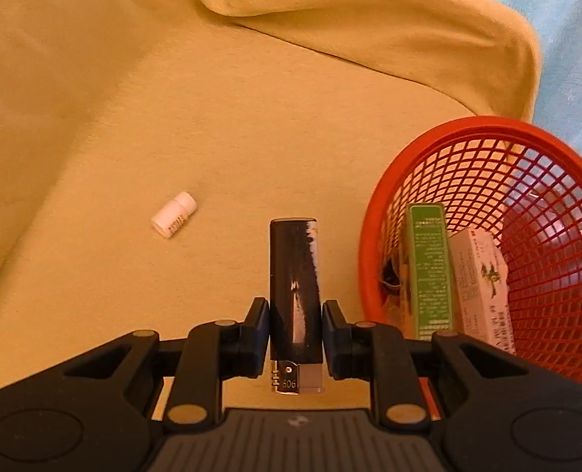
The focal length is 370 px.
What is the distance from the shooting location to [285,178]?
429 millimetres

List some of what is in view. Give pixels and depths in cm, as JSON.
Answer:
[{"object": "black lighter", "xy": [295, 289], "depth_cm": 15.3}]

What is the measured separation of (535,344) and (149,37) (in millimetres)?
613

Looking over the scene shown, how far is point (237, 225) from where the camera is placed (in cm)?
40.0

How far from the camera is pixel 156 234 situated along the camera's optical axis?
0.388 metres

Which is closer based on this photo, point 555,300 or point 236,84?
point 555,300

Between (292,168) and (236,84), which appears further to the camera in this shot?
(236,84)

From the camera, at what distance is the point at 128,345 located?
0.089m

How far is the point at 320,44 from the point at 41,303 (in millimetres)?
518

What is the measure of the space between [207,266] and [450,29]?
1.448 feet

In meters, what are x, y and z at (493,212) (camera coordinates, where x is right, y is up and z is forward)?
(0.187, 0.020, 0.313)

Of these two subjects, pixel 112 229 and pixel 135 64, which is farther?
pixel 135 64

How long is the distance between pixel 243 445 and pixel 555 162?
0.923 ft

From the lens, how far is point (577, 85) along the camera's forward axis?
0.513 metres

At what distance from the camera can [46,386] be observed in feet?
0.207

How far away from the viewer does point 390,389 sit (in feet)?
0.236

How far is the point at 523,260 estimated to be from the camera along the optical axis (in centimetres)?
30.5

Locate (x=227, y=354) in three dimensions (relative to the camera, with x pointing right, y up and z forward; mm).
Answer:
(-18, -34, 103)
